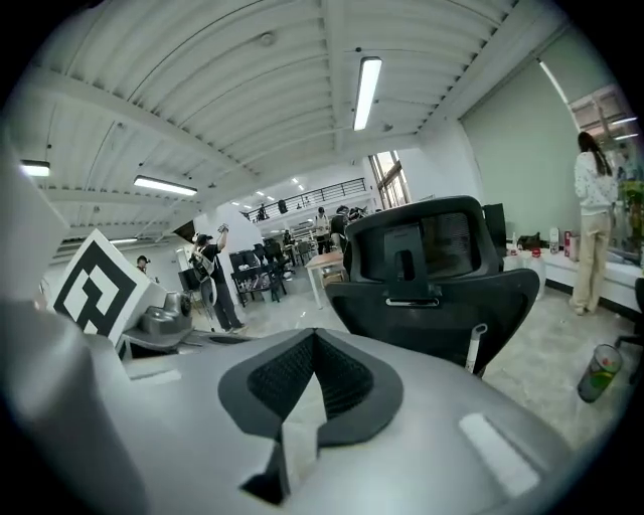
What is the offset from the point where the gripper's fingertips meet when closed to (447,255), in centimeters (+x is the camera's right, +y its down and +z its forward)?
(23.1, -5.0, 11.7)

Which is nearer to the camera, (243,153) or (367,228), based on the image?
(367,228)

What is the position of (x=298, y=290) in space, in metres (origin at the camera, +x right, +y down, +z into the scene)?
(-0.524, 0.848, 3.478)

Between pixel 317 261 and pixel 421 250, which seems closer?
pixel 421 250

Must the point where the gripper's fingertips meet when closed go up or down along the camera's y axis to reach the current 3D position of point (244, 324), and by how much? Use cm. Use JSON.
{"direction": "down", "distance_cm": 119.9}

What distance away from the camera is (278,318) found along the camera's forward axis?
2394 millimetres

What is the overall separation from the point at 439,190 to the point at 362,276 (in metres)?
3.504

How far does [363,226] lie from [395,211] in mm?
76

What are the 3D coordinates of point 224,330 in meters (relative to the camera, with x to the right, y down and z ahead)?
(-1.746, 1.395, 2.327)

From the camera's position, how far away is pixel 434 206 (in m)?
0.205

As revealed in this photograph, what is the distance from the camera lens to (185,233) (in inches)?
161.73

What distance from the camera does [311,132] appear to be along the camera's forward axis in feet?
6.834

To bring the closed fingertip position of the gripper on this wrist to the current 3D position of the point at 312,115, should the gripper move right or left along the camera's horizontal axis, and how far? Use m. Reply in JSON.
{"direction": "left", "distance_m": 0.109}

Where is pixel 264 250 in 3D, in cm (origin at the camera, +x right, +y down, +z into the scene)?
(-145.6, -8.1, 376.6)

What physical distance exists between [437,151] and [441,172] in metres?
0.432

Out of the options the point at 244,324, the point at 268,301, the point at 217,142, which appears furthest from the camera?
the point at 268,301

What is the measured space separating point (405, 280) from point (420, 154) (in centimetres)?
405.1

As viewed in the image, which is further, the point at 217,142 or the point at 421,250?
the point at 217,142

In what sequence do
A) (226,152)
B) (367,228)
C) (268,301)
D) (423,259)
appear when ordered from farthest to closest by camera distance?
(268,301), (226,152), (367,228), (423,259)

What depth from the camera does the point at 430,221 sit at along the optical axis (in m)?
0.220

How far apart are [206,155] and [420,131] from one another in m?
4.029

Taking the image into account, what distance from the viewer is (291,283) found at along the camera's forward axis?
3.514 meters

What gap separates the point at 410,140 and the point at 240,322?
5135 millimetres

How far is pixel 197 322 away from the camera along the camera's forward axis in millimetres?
2823

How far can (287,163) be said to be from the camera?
296.2 centimetres

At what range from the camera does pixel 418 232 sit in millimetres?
212

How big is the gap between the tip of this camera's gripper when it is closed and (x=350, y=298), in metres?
0.299
